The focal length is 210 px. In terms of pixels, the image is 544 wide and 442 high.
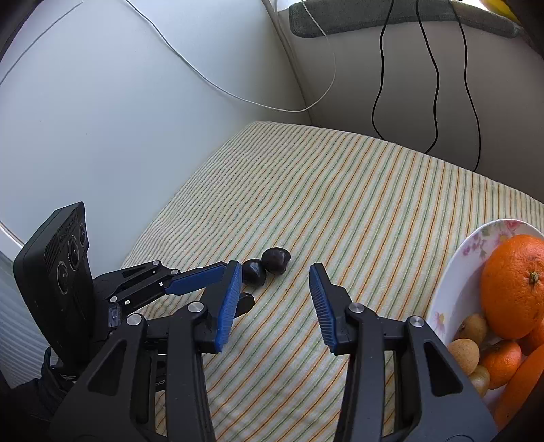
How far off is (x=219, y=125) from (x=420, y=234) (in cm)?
35.0

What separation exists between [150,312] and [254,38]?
1.619ft

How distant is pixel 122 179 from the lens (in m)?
0.258

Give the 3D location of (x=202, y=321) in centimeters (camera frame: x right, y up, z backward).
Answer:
(-2.7, -4.1, -7.0)

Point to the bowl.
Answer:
(455, 272)

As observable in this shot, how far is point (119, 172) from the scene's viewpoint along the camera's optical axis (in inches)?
9.87

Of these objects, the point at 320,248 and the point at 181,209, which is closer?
the point at 320,248

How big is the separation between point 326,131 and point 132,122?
11.34 inches

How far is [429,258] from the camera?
5.28 inches

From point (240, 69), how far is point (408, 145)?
14.10 inches

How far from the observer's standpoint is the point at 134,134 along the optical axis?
0.808 ft

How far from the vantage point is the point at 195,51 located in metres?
0.249

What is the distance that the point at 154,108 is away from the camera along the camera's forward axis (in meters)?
0.252

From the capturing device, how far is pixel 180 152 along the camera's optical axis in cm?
31.5

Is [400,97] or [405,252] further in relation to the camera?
[400,97]

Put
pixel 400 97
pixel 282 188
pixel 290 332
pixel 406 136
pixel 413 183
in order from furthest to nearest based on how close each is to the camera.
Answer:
pixel 406 136 > pixel 400 97 > pixel 282 188 > pixel 413 183 > pixel 290 332

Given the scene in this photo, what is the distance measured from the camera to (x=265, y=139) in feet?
1.040

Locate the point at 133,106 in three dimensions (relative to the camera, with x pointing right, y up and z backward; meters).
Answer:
(-0.206, 0.160, -0.226)
